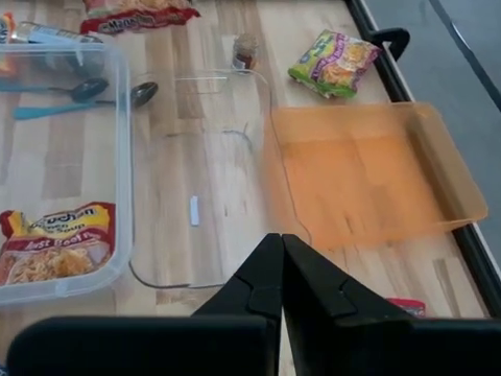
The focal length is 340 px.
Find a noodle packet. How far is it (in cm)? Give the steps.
Position in the image: (329, 69)
Opposite edges: (310, 48), (361, 77)
Span in pixels = √((361 - 310)² + (77 - 48)²) = 59 px
Physical span ≈ 9.9 cm
Depth = focal length × physical span / span in pixels = 340 × 9.9 / 59 = 57.1 cm
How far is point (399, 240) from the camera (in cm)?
45.9
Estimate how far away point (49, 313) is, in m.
0.364
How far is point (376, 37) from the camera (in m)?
0.628
